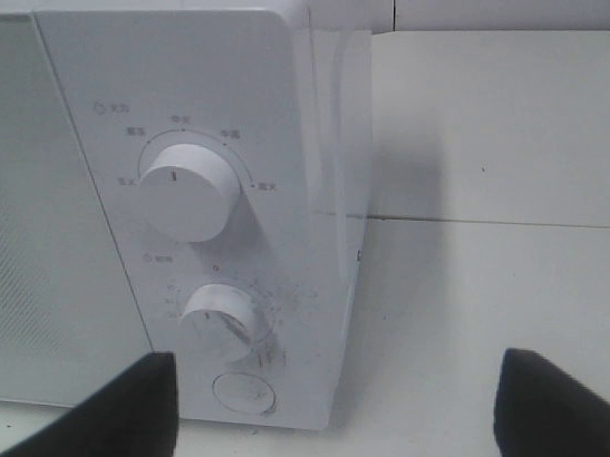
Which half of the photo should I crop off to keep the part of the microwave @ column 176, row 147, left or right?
right
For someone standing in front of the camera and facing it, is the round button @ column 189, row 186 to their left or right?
right
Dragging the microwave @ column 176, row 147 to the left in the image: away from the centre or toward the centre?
away from the centre
